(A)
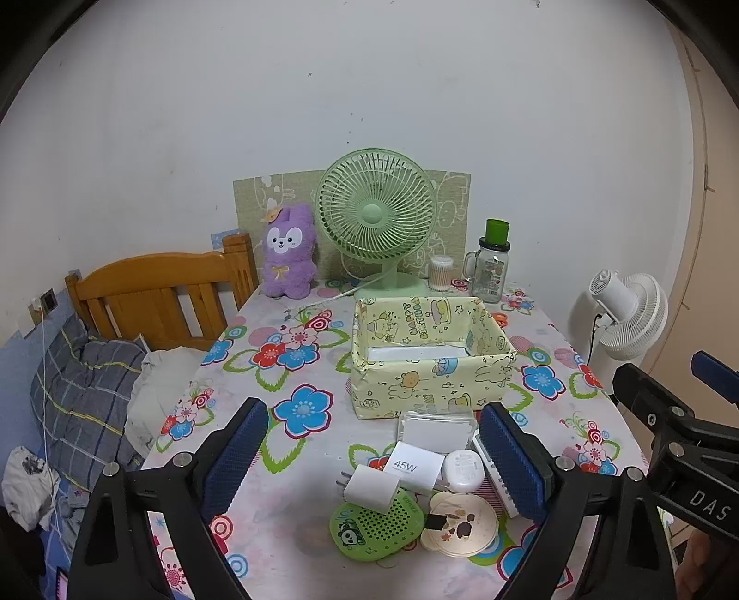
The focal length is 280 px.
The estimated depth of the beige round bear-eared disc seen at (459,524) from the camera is 221 millimetres.
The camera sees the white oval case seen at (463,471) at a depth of 263 millimetres.
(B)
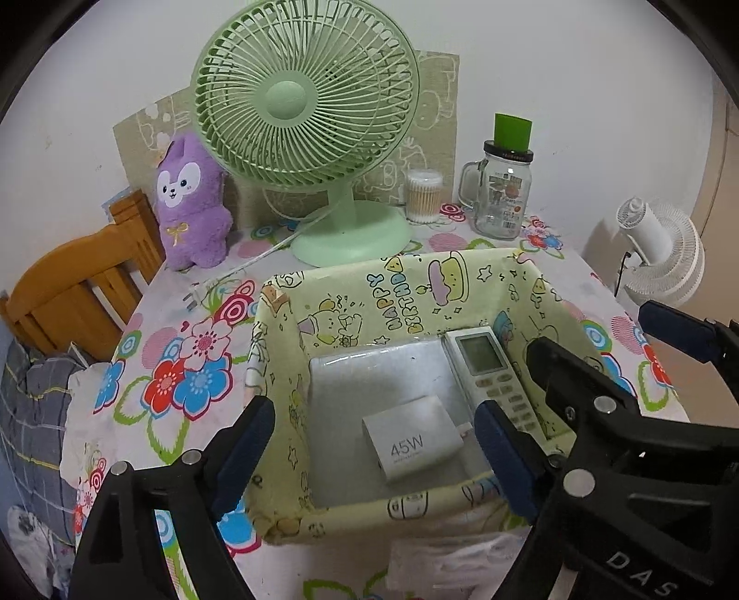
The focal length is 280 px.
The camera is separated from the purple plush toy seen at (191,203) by 319 millimetres.
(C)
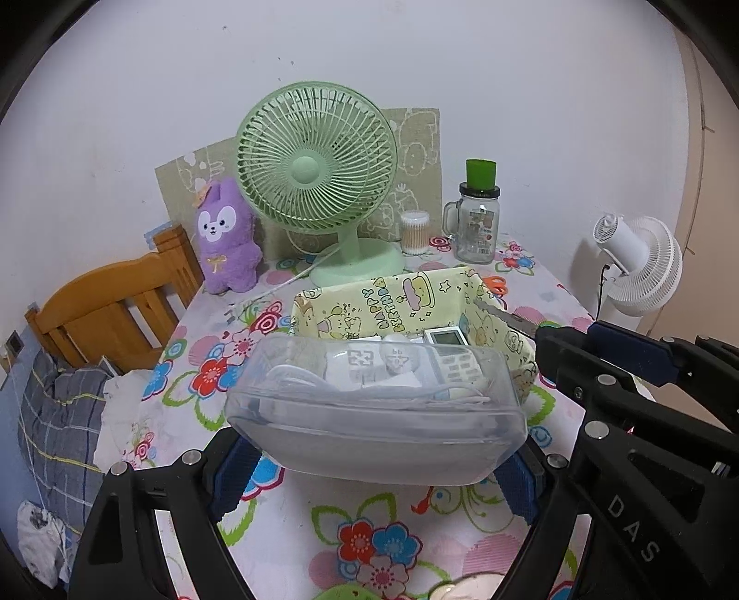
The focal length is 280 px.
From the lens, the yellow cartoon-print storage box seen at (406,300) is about 311 millimetres away.
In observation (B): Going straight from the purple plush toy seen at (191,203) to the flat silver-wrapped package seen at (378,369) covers 345 millimetres.
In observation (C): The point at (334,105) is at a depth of 251 millimetres.
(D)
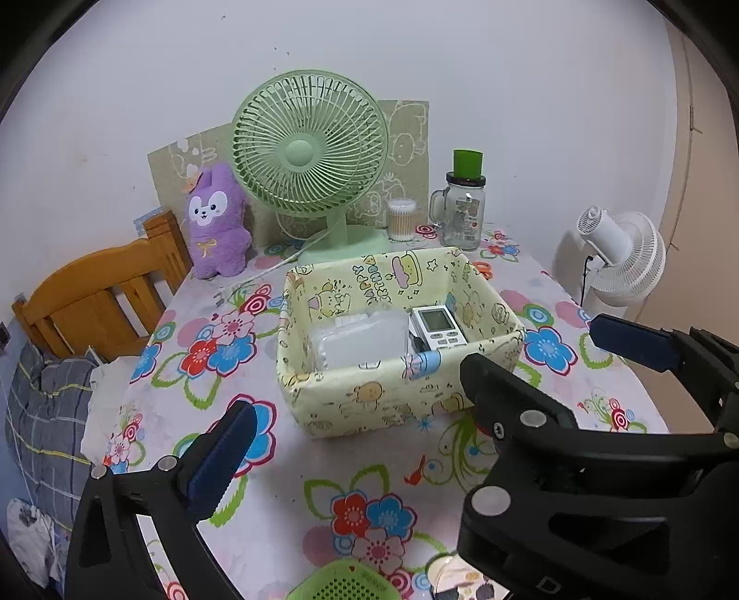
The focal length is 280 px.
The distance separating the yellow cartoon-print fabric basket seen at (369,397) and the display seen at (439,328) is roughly 146 millimetres.
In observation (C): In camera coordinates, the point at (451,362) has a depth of 79 millimetres.
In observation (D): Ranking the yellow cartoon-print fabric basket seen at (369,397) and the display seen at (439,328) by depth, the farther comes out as the display.
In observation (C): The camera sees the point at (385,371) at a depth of 78 millimetres.
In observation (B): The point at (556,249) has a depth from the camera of 373 millimetres.
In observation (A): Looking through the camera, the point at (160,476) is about 56 millimetres away.
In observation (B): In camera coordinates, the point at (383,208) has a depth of 413 millimetres.
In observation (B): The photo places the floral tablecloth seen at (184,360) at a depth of 263 millimetres.
